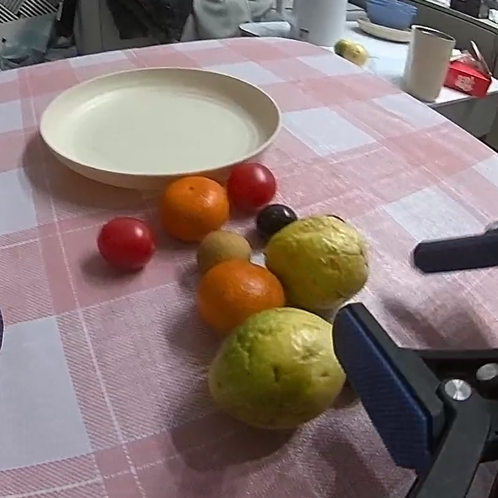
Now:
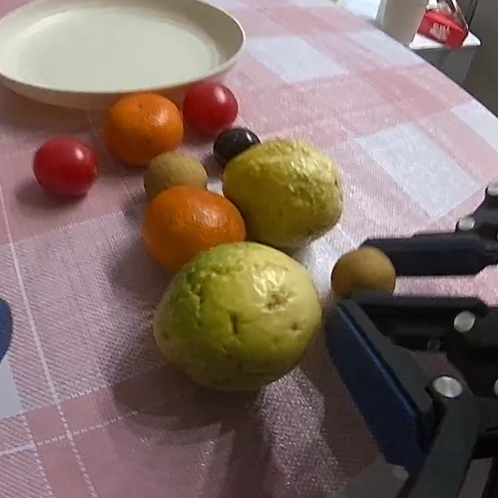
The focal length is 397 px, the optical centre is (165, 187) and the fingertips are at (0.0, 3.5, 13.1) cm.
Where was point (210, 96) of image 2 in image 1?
[251, 176]
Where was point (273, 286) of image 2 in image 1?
[307, 342]
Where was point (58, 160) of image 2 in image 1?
[120, 237]
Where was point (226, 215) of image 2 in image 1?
[268, 285]
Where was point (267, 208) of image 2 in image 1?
[302, 278]
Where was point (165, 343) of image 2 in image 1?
[219, 391]
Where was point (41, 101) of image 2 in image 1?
[98, 180]
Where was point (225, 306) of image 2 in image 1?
[269, 360]
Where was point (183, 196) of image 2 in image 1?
[232, 270]
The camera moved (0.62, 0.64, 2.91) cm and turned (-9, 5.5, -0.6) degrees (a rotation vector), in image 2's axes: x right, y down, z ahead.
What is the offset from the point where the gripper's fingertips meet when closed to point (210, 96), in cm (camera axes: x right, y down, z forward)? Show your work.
Match in image 1: (251, 176)
Lens distortion: too large to triangulate
Depth ~ 22.0 cm
Right of the camera = (x - centre x) * depth / focal length = (210 - 165) * 22.0 / 397 = 2.5 cm
Down from the camera = (y - centre y) * depth / focal length = (96 - 187) * 22.0 / 397 = -5.0 cm
Offset = (right, down, depth) - fingertips = (2.5, -5.0, 22.0) - (0.0, 3.5, 13.1) = (2.5, -8.5, 8.9) cm
Would closing now pinch that exact spot? no
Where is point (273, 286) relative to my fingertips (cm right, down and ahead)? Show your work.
Match in image 1: (307, 342)
Lens distortion: too large to triangulate
Depth ~ 11.3 cm
Right of the camera ~ 3.2 cm
Down from the camera ~ 3.0 cm
Offset = (right, down, depth) - fingertips = (3.2, 3.0, 11.3) - (0.0, 3.5, 13.1) = (3.2, -0.5, -1.8) cm
Would closing now pinch that exact spot? maybe
